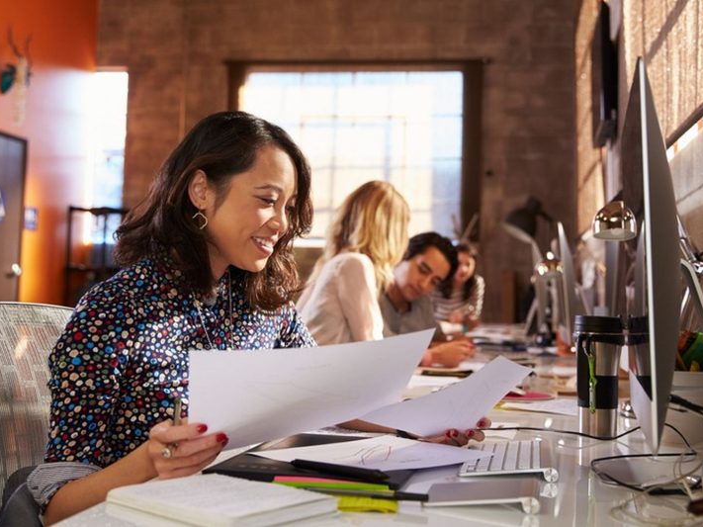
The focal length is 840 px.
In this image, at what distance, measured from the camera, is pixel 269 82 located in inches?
313

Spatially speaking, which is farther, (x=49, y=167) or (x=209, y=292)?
(x=49, y=167)

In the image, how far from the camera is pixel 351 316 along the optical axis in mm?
2823

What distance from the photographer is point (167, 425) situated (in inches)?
35.5

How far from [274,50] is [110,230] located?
2274 mm

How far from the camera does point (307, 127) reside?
7.77m

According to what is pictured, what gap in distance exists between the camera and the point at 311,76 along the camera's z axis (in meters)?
7.84

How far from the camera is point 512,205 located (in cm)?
744

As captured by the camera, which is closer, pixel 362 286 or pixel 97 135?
pixel 362 286

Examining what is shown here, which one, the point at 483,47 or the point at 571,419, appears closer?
the point at 571,419

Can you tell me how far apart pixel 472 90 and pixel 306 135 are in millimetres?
1576

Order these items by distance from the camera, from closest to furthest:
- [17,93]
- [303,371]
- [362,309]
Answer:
[303,371] → [362,309] → [17,93]

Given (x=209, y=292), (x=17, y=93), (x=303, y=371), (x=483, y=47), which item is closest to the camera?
(x=303, y=371)

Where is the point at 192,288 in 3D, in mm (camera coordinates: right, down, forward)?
(-261, 41, 1385)

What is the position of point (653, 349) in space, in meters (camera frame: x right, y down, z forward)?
(0.26, 0.07, 0.71)

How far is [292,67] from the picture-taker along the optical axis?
7.88 meters

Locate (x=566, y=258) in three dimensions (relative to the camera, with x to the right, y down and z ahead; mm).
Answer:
(755, -17, 2928)

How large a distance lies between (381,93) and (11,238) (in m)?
3.41

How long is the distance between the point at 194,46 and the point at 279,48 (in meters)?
0.86

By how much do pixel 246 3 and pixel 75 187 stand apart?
237cm

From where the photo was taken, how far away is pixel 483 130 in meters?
7.54

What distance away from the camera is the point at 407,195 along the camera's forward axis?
7.58m

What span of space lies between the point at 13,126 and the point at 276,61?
8.23 feet
